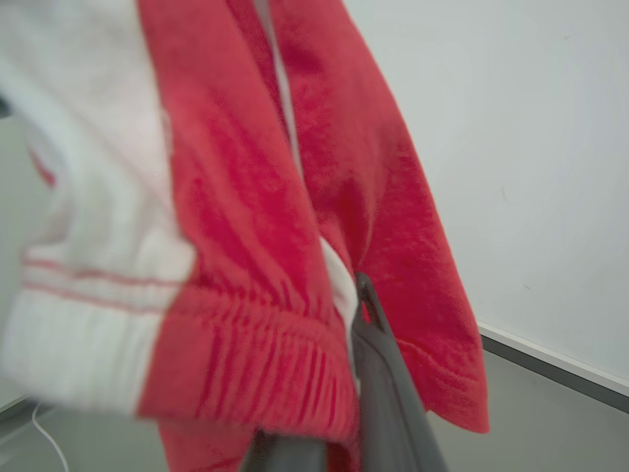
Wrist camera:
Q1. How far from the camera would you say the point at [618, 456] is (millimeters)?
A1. 417 mm

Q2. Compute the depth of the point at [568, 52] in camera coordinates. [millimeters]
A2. 419 mm

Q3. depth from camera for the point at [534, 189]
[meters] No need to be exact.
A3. 0.52 m

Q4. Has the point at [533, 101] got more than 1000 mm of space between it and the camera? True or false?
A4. False

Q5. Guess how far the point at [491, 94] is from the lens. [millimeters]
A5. 515 mm

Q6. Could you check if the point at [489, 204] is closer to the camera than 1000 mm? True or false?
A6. True

